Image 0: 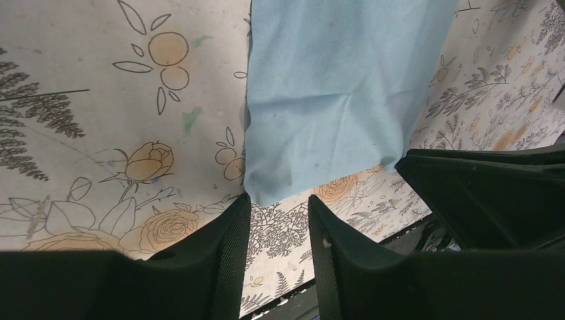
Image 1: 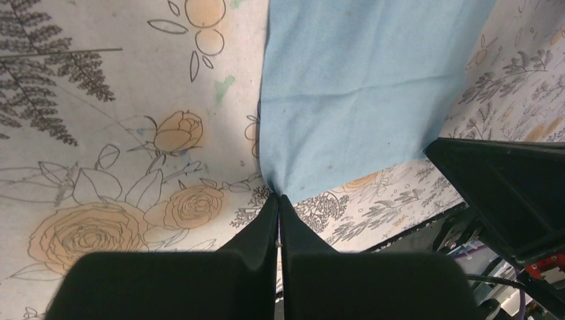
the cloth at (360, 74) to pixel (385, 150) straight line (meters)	0.062
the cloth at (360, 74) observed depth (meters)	0.135
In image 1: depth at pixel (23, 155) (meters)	0.086
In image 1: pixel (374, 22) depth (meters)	0.122
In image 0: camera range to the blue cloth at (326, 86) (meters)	0.140
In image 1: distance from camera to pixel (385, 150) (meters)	0.180
